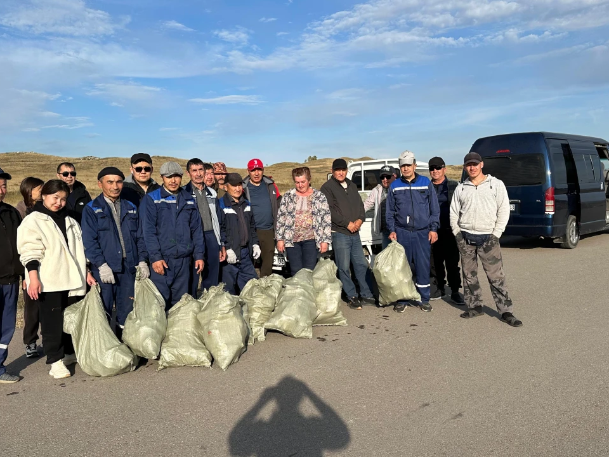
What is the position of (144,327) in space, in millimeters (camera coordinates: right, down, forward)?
(-1403, 870, 4965)

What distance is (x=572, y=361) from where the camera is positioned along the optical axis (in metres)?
4.87

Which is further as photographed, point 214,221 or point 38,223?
point 214,221

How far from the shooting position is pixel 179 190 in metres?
5.88

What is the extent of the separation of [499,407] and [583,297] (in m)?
4.01

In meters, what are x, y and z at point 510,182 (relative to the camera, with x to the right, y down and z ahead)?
(4.11, -0.92, 11.24)

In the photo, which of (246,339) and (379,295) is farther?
(379,295)

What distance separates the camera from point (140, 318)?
5044 mm

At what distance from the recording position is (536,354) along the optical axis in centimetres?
509

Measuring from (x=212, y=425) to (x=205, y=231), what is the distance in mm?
2920

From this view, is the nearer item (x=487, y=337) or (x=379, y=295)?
(x=487, y=337)

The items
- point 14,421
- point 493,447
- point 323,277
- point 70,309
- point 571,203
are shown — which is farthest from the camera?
point 571,203

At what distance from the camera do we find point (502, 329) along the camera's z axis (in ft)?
19.5

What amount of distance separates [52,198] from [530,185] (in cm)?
896

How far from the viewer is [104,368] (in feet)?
15.6

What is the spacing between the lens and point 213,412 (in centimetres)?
407

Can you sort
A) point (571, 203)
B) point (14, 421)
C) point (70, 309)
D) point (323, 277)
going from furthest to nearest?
1. point (571, 203)
2. point (323, 277)
3. point (70, 309)
4. point (14, 421)

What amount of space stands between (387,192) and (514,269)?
3.46 meters

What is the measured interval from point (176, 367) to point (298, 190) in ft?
9.21

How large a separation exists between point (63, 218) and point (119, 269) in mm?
688

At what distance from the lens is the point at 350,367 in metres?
4.90

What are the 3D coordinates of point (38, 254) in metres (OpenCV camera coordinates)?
(-2.22, 0.22, 4.73)

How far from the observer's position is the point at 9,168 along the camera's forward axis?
203 ft
